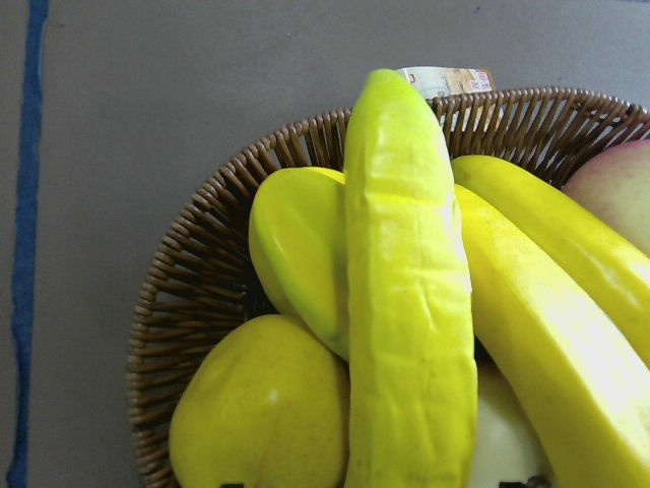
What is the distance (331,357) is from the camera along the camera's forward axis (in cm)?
16.3

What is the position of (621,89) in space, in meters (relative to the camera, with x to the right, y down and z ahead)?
(0.181, -0.093, 0.287)

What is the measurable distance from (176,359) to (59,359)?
0.218 ft

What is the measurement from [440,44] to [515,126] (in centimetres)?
7.4

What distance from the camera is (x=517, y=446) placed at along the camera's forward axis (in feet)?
0.510

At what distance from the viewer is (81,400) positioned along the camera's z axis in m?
0.219

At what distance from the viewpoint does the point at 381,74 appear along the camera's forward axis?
0.171m

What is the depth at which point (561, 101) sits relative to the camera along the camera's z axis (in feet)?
0.754

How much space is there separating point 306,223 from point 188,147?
0.337 feet

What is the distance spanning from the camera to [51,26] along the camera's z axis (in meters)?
0.240

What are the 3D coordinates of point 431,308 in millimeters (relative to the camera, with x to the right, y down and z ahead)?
(30, 19, 136)

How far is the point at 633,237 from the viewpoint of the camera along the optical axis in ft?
0.615

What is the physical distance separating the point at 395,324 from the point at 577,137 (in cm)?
17.5

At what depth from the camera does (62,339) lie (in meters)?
0.221

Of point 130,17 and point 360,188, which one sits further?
point 130,17

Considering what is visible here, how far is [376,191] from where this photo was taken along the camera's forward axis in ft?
0.476

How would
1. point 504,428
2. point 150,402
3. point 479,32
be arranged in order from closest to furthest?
point 504,428 < point 150,402 < point 479,32

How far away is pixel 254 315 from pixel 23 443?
11.9 cm

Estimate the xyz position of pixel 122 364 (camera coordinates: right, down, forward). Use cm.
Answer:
(-9.7, 5.8, 22.4)

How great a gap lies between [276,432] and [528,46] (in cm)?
26.0

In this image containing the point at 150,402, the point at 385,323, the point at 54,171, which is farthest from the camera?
the point at 54,171

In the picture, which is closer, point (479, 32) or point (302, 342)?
point (302, 342)

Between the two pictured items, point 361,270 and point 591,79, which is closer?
point 361,270
